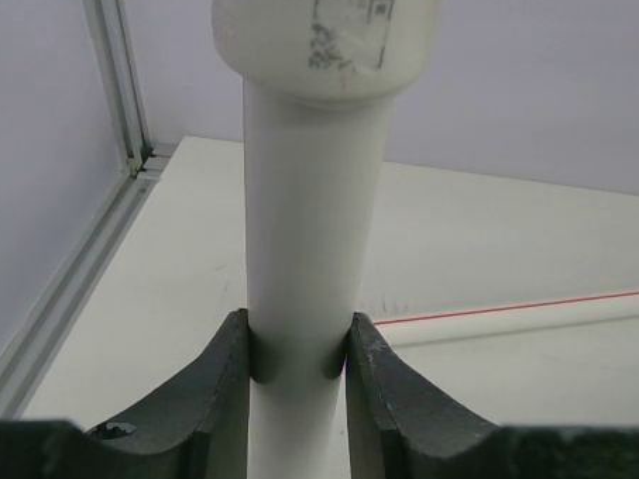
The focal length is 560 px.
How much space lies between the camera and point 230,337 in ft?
0.398

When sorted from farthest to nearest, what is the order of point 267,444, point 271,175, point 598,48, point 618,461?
point 598,48 → point 267,444 → point 271,175 → point 618,461

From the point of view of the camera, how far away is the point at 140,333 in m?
0.461

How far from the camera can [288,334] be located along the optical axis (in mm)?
116

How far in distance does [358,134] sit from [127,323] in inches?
16.85

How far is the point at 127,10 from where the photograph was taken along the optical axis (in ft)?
1.894

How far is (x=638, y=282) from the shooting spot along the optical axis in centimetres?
53.4

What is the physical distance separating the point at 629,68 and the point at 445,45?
178mm

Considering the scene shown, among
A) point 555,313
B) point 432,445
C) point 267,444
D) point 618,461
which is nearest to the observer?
point 618,461

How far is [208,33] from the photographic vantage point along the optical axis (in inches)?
22.96

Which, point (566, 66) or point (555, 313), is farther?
point (566, 66)

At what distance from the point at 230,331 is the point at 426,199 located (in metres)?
0.508

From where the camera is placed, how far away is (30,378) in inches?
18.35

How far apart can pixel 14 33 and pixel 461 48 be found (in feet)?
1.332

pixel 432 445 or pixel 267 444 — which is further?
pixel 267 444

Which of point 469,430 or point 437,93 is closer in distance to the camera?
point 469,430

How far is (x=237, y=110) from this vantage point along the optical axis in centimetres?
64.3

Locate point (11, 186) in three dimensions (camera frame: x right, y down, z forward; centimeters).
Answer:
(-27.1, -4.7, 48.1)

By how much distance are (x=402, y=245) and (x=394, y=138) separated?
14.5 cm

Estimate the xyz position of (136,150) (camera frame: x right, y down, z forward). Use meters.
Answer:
(-0.224, -0.109, 0.673)

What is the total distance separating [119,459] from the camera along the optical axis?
42 mm

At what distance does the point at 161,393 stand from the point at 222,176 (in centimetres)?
54.7

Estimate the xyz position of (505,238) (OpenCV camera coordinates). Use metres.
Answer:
(0.190, 0.000, 0.570)
